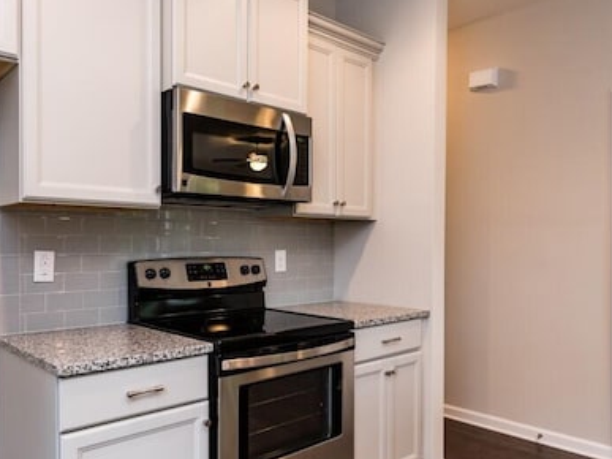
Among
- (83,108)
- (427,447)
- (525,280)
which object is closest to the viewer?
(83,108)

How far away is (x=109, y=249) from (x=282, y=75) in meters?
1.09

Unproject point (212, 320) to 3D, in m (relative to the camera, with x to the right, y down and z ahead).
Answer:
(-0.41, 0.40, 2.28)

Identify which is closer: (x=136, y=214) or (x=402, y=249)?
(x=136, y=214)

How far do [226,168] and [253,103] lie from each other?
1.11 ft

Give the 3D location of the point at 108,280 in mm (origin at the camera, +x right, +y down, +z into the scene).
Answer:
(-838, 217, 2149)

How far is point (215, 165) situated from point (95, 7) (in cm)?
71

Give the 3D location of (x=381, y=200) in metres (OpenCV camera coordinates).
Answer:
(0.42, -0.16, 3.06)

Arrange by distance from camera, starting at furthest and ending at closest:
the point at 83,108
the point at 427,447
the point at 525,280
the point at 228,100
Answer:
the point at 525,280 → the point at 427,447 → the point at 228,100 → the point at 83,108

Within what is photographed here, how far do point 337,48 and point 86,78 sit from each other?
146 cm

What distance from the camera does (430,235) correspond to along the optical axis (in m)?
2.86

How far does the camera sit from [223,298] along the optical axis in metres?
2.49

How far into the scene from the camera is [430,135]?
288cm

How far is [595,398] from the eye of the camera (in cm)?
325

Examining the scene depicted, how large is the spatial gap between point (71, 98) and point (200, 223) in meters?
0.90

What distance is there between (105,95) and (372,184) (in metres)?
1.62

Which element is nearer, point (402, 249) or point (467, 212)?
point (402, 249)

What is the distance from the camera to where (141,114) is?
1976 mm

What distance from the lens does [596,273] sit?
10.8 ft

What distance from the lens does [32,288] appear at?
1945 mm

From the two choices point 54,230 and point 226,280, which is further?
point 226,280

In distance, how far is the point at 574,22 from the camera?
11.1ft

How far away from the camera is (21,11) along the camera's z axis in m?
1.68
